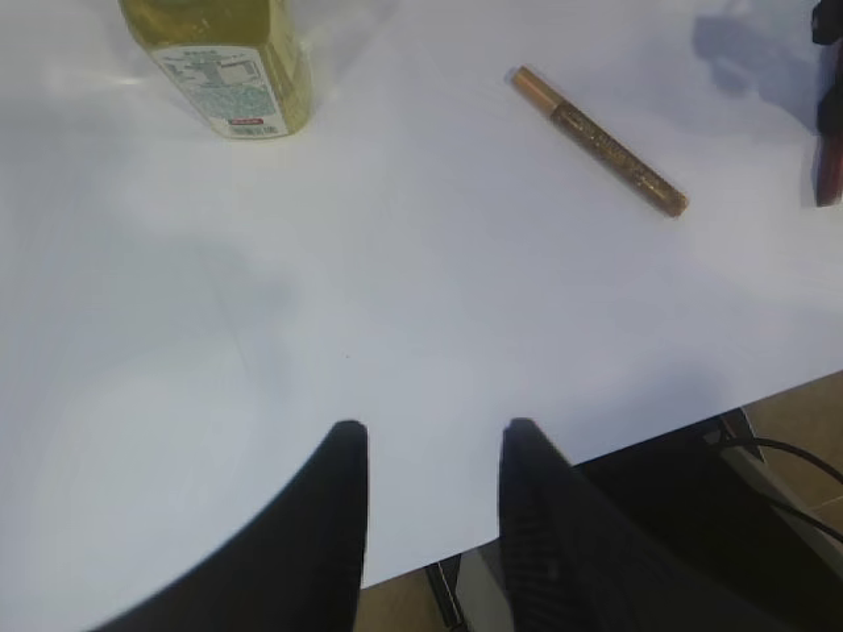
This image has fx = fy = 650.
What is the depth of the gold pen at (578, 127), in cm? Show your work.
Actual size ~ 12.8 cm
Endpoints: (515, 75), (681, 211)
Size in pixels = sqrt((681 - 515)**2 + (211 - 75)**2) = 215 px
Distance = focal length * actual size / size in pixels = 650 * 12.8 / 215 = 38.7 cm
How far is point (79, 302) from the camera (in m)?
0.383
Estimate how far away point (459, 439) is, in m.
0.388
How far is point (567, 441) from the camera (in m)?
0.391
